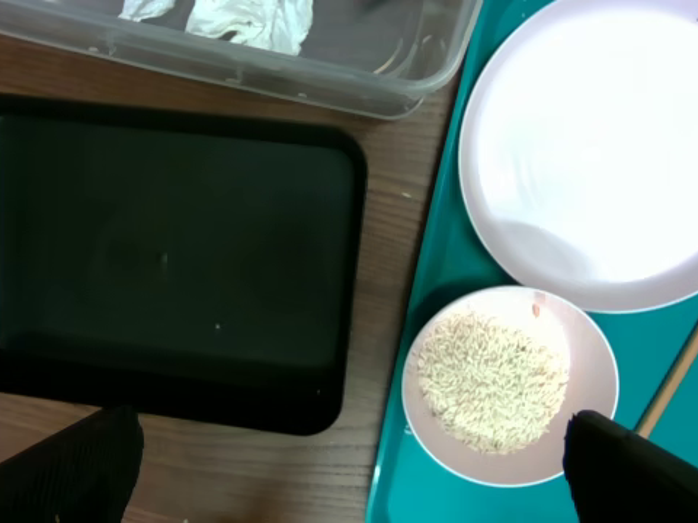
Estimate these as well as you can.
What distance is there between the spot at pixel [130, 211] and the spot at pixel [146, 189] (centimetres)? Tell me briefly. I get 1.9 cm.
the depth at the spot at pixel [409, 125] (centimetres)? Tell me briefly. Its depth is about 29.5 cm.
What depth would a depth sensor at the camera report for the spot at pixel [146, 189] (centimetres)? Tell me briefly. 31.4 cm, roughly.
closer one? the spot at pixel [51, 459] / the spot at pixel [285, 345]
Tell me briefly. The spot at pixel [51, 459] is the nearer one.
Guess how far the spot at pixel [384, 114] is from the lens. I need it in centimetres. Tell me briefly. The depth is 29.2 cm.
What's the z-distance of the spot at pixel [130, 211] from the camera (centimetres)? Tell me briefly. About 31.7 cm.
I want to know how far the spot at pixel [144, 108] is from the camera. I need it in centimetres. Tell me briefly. 29.8 cm from the camera.
